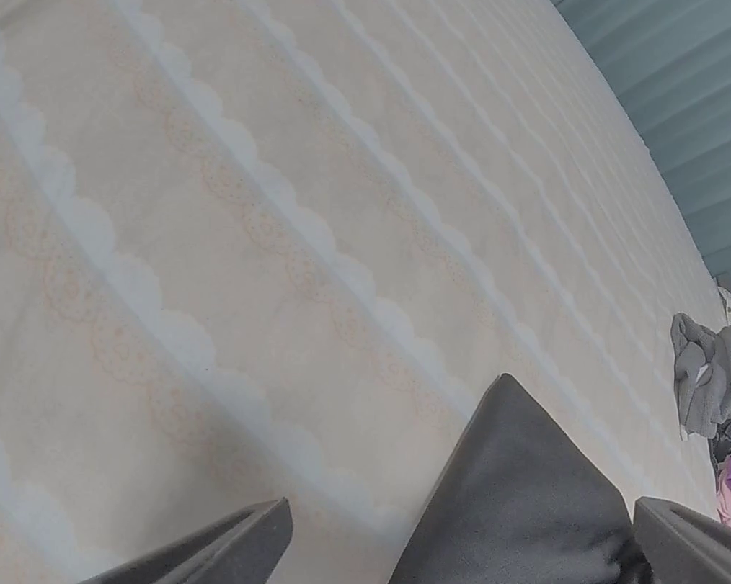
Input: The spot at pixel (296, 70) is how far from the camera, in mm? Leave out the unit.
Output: 213
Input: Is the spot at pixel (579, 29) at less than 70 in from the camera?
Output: yep
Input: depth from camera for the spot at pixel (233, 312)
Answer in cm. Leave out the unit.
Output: 15.0
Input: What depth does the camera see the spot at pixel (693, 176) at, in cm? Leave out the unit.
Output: 106.5
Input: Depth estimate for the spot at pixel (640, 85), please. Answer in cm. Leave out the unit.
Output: 104.5
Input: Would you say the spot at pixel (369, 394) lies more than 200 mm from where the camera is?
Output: nope
